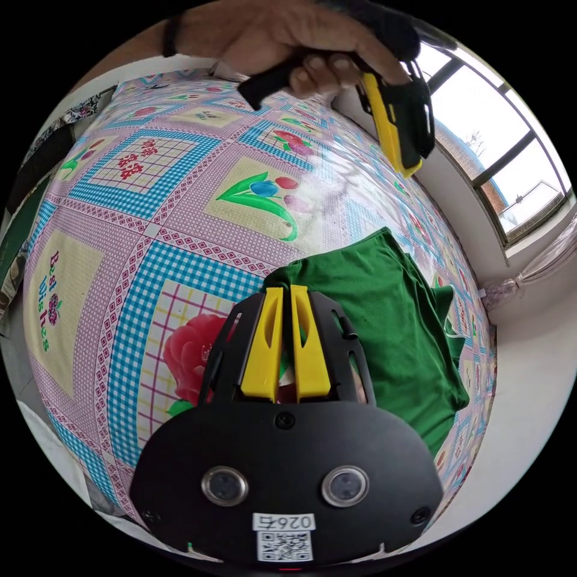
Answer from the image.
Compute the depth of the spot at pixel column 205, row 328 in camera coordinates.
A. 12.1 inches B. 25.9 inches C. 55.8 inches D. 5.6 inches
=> D
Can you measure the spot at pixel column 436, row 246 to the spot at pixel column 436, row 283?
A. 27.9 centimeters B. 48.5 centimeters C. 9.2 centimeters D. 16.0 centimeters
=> A
